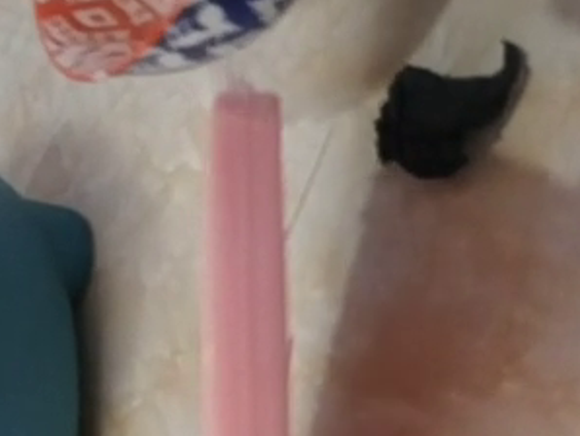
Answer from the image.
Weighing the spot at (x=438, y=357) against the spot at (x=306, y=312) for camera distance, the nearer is the spot at (x=438, y=357).
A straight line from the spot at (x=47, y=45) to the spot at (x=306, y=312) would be 9.8 centimeters long.
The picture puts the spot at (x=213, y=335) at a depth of 11.5 centimeters.
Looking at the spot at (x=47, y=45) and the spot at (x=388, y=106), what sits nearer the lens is the spot at (x=388, y=106).
